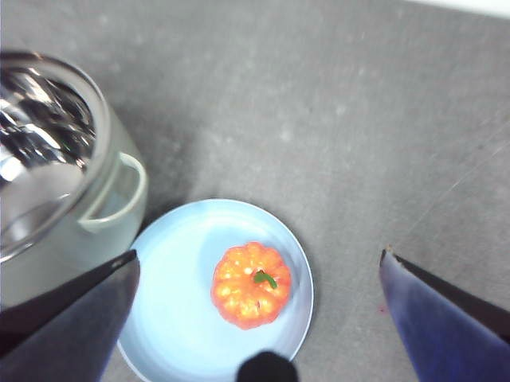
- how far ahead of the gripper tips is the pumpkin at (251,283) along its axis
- 164 mm forward.
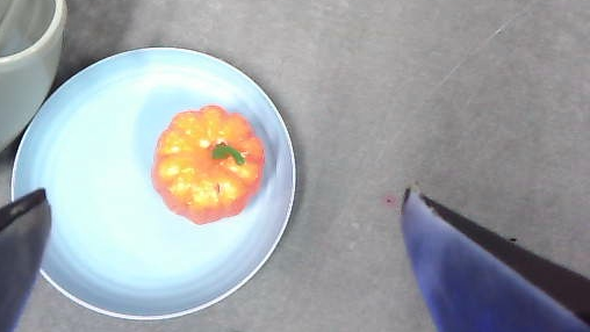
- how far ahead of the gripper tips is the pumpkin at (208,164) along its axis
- 194 mm forward.
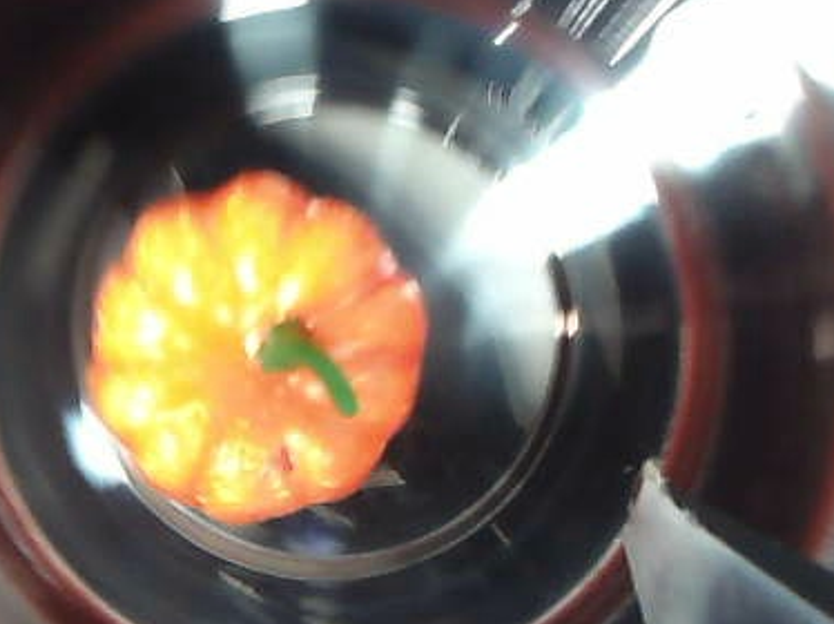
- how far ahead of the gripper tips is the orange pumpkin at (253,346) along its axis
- 74 mm forward.
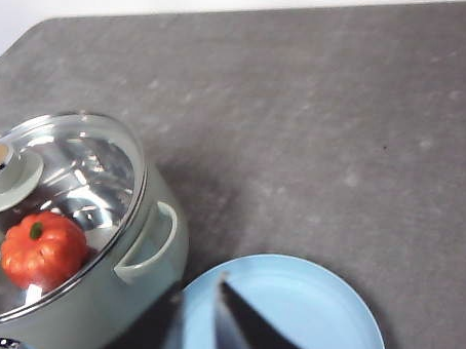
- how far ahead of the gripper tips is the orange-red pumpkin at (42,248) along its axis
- 267 mm forward.
